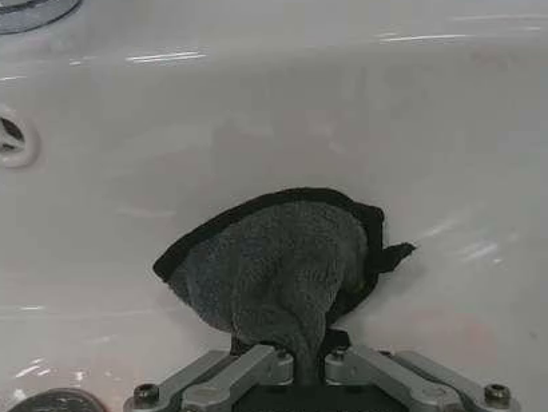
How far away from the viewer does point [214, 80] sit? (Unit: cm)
21.2 cm

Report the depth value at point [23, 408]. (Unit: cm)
23.3 cm

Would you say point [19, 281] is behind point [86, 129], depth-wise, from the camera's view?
yes

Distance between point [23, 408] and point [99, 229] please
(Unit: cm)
8.7 cm

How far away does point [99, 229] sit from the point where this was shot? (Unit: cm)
24.5 cm

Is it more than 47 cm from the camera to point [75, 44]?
no

